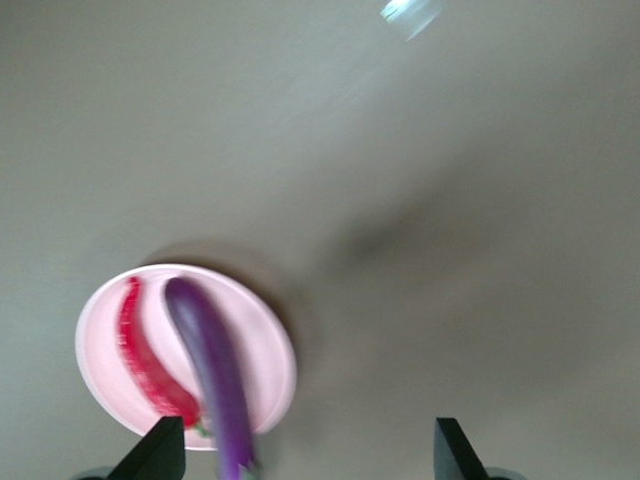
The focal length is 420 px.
What distance is the pink plate at (x=100, y=339) from the robot's fingertips? In millimetres, please. Leave out the unit.
318
Determine the left-right offset of the purple eggplant at (x=212, y=382) from the fingertips. In millimetres, please. Leave out the unit. Positive means right.
-100
Along the gripper's forward direction, how far do the fingertips have left to the purple eggplant at (x=212, y=382)? In millimetres, please. Leave out the unit.
197
